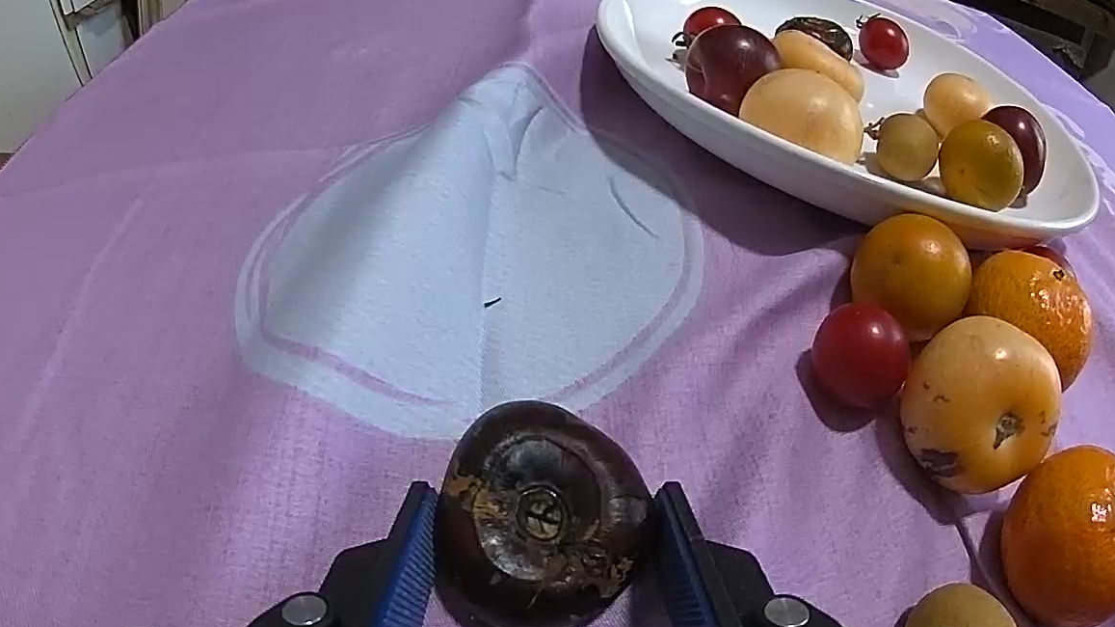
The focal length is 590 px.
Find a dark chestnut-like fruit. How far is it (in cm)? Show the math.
Location: (543, 503)
Opposite edges: (447, 470), (620, 590)
Span in pixels = sqrt((620 - 447)^2 + (590 - 470)^2) = 211 px
Actual span: about 4.1 cm
Depth = focal length * actual span / span in pixels = 590 * 4.1 / 211 = 11.5 cm
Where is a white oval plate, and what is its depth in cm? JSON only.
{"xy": [639, 19], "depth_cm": 25.8}
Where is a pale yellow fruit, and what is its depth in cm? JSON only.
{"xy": [799, 107], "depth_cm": 17.2}
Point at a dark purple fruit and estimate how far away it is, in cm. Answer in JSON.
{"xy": [1014, 120], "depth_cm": 18.6}
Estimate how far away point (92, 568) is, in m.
0.112
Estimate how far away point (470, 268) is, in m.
0.175
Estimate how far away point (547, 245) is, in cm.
18.6
